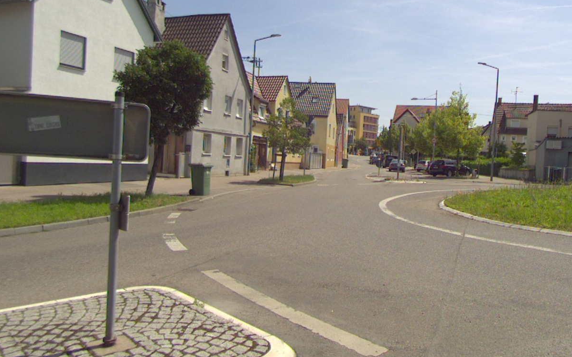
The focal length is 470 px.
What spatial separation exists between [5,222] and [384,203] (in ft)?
32.4

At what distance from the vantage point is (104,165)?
10.9ft

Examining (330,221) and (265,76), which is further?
(265,76)

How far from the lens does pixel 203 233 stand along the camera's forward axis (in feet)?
28.6

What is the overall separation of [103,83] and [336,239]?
13.8 metres

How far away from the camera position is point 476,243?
8.25 metres

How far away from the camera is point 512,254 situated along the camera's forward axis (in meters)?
7.24

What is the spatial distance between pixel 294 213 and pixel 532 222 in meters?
5.52

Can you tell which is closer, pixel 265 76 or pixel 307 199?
pixel 307 199

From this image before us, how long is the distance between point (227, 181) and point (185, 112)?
7.85 meters

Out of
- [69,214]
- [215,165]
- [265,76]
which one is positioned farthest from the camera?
[265,76]

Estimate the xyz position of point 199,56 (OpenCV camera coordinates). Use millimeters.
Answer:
(-2395, -3240, 13043)

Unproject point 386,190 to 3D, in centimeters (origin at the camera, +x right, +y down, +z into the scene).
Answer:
(417, 48, 1923)

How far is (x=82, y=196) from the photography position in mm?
12330

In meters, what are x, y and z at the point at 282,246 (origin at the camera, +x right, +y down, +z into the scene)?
(-0.05, 1.05, 7.63)

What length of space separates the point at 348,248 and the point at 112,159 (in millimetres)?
5004

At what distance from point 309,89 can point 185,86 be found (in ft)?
133

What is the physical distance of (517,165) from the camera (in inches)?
1517

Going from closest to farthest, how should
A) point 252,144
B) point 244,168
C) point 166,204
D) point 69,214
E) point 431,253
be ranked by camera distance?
point 431,253 → point 69,214 → point 166,204 → point 244,168 → point 252,144

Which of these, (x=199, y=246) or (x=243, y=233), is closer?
(x=199, y=246)

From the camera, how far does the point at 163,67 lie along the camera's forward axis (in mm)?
12769

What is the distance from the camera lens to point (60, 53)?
16959mm

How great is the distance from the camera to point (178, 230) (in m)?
8.92
